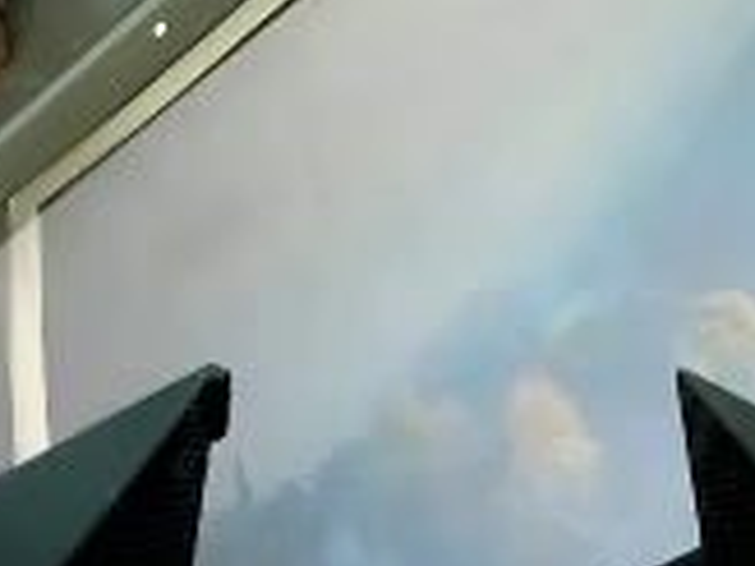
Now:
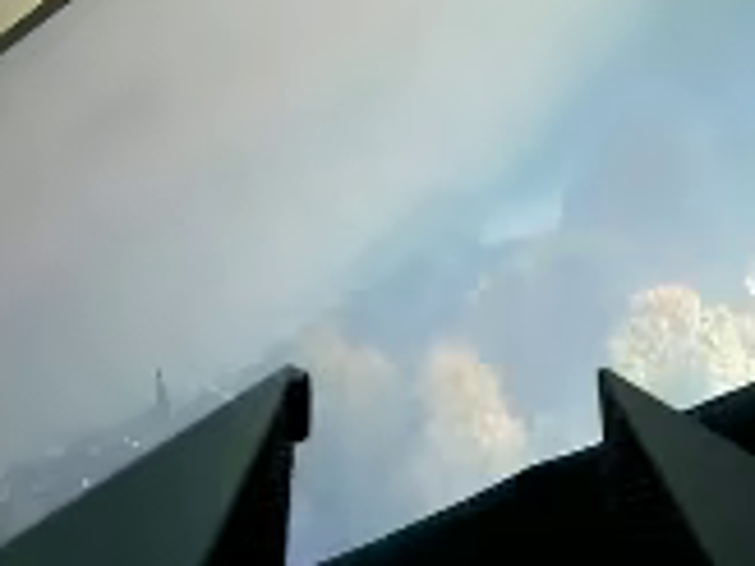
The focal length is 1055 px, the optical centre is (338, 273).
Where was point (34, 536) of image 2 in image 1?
on the gripper
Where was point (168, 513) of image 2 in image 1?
on the gripper
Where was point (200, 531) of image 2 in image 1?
on the gripper
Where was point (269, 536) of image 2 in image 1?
on the gripper
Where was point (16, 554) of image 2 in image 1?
on the gripper
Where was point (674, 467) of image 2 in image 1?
on the gripper
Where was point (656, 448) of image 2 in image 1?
on the gripper
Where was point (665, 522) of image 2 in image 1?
on the gripper
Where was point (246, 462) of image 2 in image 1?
on the gripper
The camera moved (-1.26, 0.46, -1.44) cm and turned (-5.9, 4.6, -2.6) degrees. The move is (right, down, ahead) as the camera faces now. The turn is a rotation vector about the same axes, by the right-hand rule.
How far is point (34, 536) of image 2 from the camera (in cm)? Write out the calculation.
In image 1: it moves with the camera, so can't triangulate
Depth by eye ≈ 11.0 cm
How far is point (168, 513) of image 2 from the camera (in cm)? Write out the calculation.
In image 1: it moves with the camera, so can't triangulate
Depth by eye ≈ 11.5 cm
